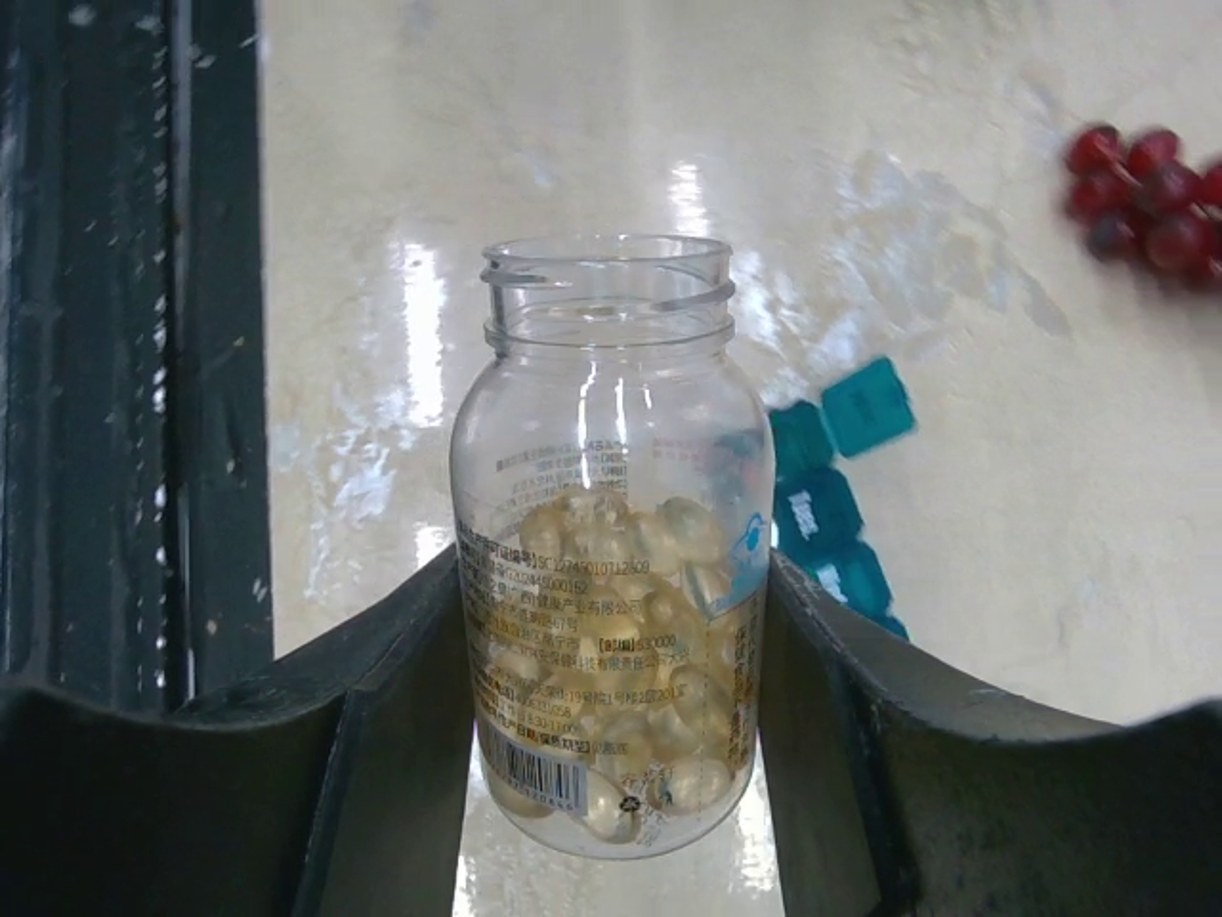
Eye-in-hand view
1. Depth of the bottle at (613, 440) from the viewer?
98 mm
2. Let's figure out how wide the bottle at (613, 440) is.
46 mm
